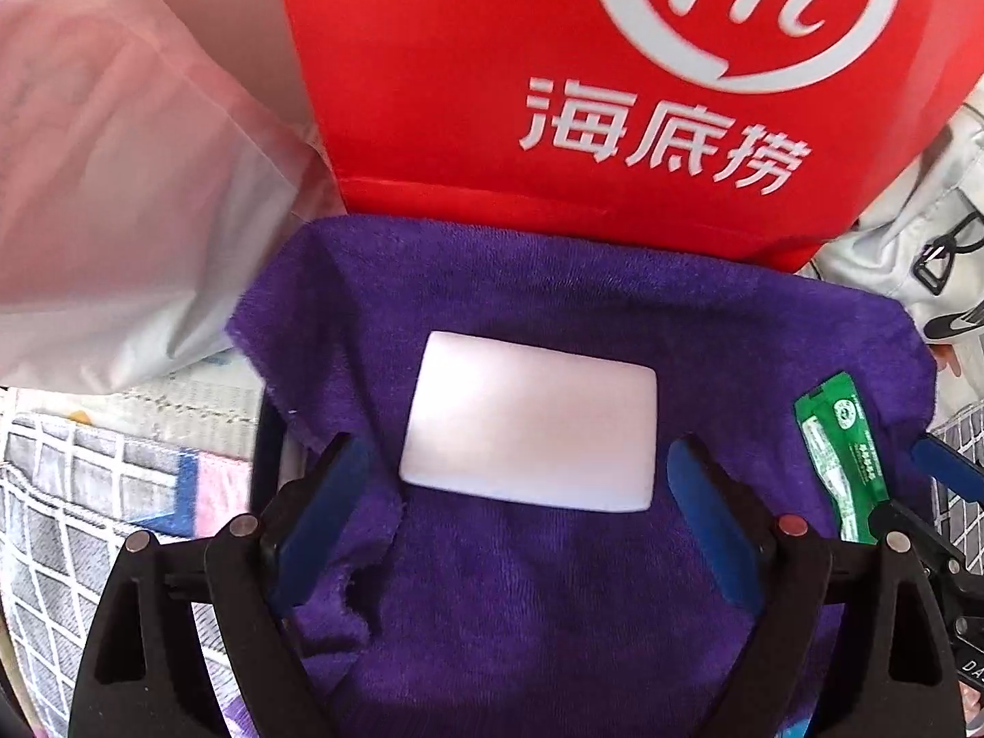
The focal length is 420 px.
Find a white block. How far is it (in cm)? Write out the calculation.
Position in the image: (507, 422)
Endpoints: (522, 502), (548, 350)
Apparent size = √((548 − 522)² + (502 − 350)²) = 154 px
Actual size ≈ 5.1 cm
Distance = focal length × actual size / apparent size = 420 × 5.1 / 154 = 13.9 cm
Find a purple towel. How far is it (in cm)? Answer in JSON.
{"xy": [499, 619], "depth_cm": 12.7}
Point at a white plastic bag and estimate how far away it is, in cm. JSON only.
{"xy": [166, 249], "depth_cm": 9.9}
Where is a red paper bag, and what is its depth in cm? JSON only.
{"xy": [708, 52], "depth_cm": 8.3}
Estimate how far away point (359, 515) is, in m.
0.132
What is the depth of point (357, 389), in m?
0.150
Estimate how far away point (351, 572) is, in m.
0.120
